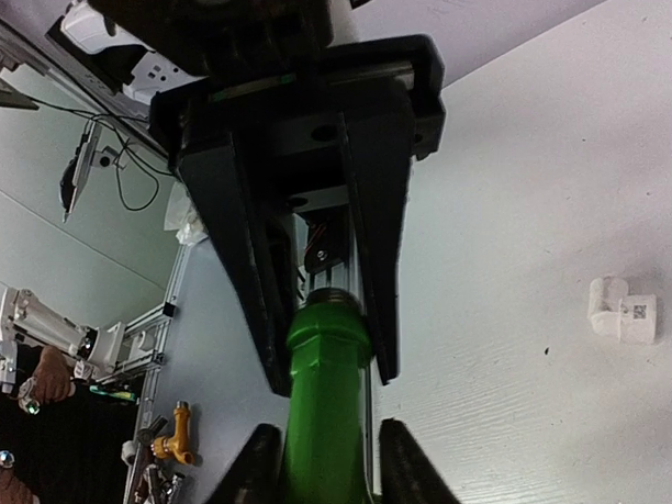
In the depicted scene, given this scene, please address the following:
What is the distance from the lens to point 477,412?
0.29 m

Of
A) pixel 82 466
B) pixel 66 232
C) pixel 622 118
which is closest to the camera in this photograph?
pixel 622 118

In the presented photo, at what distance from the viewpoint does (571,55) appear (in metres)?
0.40

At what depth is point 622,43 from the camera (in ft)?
1.14

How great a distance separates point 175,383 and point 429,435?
515 millimetres

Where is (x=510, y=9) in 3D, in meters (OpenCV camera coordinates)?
(0.267, -0.368, 0.454)

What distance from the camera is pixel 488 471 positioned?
0.26m

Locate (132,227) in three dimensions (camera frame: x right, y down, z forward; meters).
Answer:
(-0.890, -0.105, 1.492)

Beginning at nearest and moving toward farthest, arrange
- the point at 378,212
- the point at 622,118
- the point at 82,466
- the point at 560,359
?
1. the point at 378,212
2. the point at 560,359
3. the point at 622,118
4. the point at 82,466

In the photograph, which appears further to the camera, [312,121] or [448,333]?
[448,333]

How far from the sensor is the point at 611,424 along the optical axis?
0.698 ft

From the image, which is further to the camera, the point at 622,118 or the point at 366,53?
the point at 622,118

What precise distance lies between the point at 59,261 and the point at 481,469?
2103mm

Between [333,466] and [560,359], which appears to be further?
[560,359]

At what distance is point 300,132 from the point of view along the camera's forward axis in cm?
10.9

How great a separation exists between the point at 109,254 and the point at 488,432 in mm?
1819

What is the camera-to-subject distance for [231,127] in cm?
10.5

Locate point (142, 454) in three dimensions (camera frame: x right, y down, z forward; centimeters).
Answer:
(-34.0, 35.8, 54.3)

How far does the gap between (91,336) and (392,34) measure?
1.01 metres

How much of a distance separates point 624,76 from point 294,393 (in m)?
0.50

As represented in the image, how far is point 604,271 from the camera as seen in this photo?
27.3cm

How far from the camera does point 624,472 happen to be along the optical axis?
0.613 ft

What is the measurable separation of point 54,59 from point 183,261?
0.56 meters
